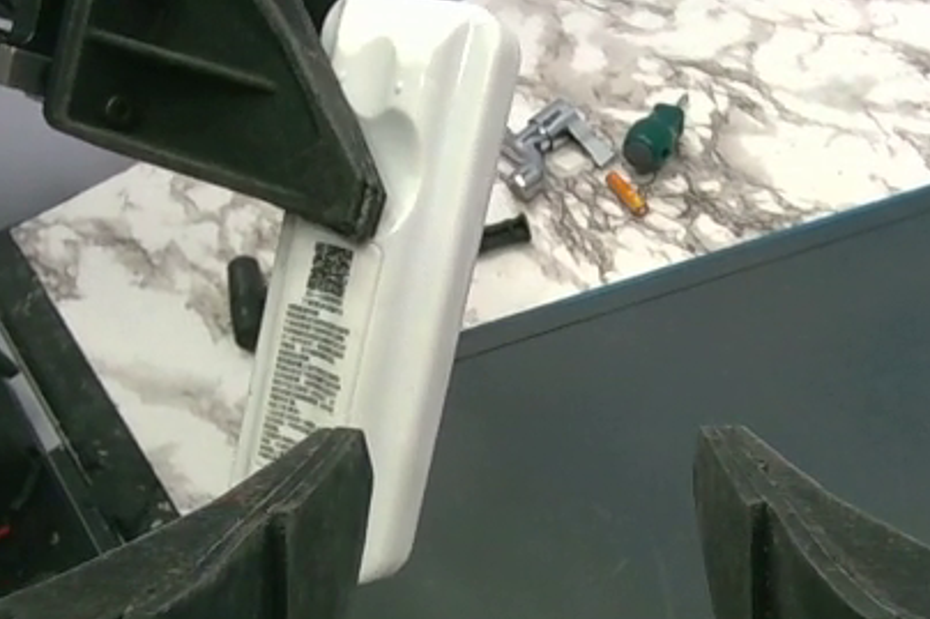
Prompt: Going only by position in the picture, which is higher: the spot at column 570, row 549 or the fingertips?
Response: The fingertips are higher in the picture.

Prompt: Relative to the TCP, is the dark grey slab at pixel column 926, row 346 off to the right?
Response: Yes.

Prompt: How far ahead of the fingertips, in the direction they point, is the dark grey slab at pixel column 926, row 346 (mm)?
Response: 215 mm ahead.

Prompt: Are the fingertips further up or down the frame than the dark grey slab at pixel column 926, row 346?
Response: The fingertips are further down in the frame.

